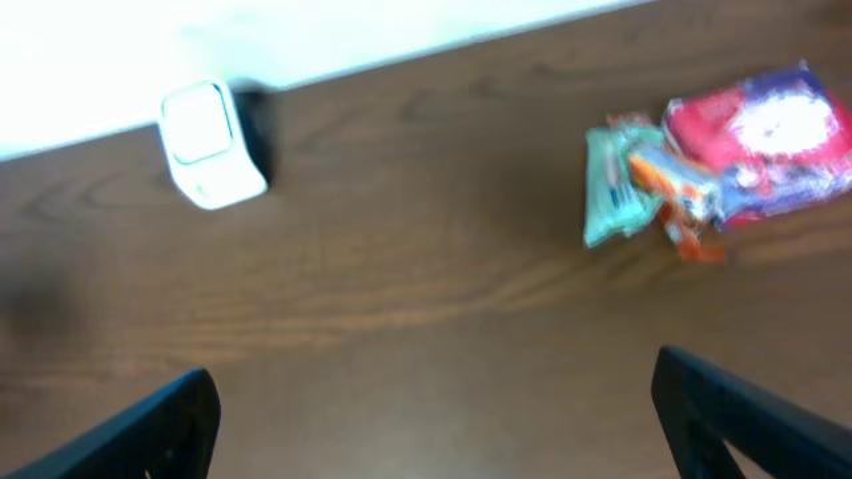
> At what distance from the camera does the pale green packet appear? Tell me briefly.
Maybe 0.398 metres.
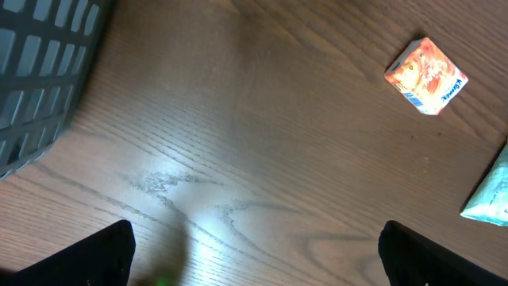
> At what distance from the camera does the pale green packet appear? Tell me briefly.
Maybe 0.359 metres.
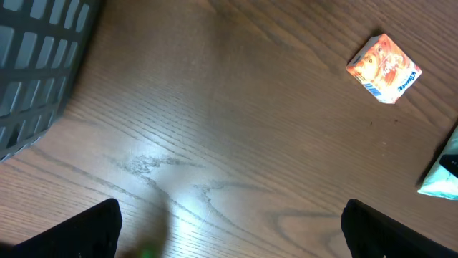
> At what distance from the camera does the orange box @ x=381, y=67 appear? Tell me briefly.
Maybe 0.278 metres.
